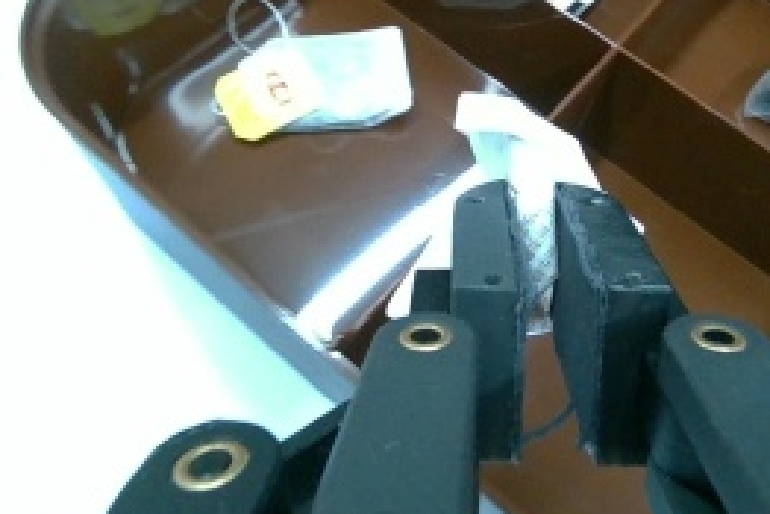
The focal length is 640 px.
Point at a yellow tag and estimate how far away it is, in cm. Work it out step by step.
Pixel: (271, 92)
Endpoints: (226, 113), (308, 68)
Size in pixels = √((308 - 226)² + (113 - 68)²) = 94 px
Actual size ≈ 3.2 cm
Depth = focal length · actual size / size in pixels = 640 · 3.2 / 94 = 21.8 cm
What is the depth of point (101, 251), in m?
0.196
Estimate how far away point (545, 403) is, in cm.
19.3
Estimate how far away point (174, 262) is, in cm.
19.8
